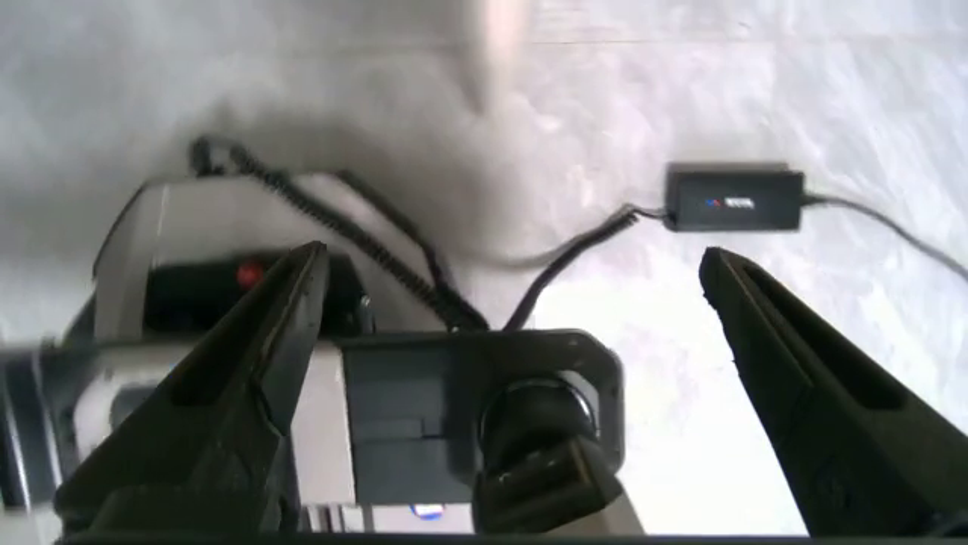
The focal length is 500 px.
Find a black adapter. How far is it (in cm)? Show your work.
Location: (723, 197)
Edge pixels: (666, 197), (803, 197)
Span in the image = 803 - 666 = 137 px
Actual span ≈ 22.3 cm
Depth = focal length · actual span / span in the image = 500 · 22.3 / 137 = 81.4 cm
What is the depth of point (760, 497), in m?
0.97
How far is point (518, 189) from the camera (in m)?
0.84
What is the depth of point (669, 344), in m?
0.90
